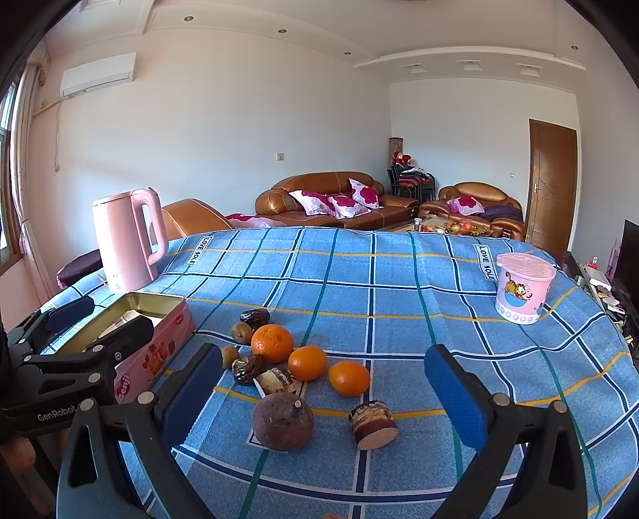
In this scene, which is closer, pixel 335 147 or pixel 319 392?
pixel 319 392

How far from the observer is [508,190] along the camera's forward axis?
2893 mm

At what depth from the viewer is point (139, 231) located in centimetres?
41.7

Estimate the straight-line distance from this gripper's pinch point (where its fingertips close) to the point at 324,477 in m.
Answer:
0.12

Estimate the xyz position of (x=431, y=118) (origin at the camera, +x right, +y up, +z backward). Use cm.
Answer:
(191.3, 275.3, -335.7)

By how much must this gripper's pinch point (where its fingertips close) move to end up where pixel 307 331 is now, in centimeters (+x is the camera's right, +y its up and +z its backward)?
(-2.0, -3.6, -17.8)

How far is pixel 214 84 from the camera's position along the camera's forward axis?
5.924ft

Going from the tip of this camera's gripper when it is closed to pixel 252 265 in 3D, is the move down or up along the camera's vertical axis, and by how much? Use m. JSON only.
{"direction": "up", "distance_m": 0.054}

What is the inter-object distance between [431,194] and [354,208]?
1969mm

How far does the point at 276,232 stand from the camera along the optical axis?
1.729ft

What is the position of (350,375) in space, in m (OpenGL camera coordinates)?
(0.025, -0.091, -0.207)

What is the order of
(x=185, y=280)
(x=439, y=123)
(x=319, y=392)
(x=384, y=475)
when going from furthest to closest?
1. (x=439, y=123)
2. (x=185, y=280)
3. (x=319, y=392)
4. (x=384, y=475)

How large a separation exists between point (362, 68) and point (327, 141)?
1732 mm

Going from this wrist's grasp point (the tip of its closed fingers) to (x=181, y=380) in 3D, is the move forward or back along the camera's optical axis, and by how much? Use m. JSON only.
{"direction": "back", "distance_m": 0.055}

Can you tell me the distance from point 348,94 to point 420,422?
162.52 inches

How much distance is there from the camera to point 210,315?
0.34 metres

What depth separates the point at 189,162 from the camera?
197.6 centimetres

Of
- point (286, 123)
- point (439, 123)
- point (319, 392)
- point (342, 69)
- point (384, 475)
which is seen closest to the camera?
point (384, 475)

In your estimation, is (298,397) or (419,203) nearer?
(298,397)

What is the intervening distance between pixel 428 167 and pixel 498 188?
1.31 metres

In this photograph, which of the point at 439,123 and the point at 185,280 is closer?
the point at 185,280

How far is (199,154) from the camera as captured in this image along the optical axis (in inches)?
79.59

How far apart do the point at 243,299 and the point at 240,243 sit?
185mm

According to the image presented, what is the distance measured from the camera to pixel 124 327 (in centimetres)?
10.7

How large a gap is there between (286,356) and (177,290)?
0.29 metres

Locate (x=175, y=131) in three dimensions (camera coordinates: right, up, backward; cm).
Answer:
(-141.9, 139.3, -175.9)

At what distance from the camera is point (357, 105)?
324.2 cm
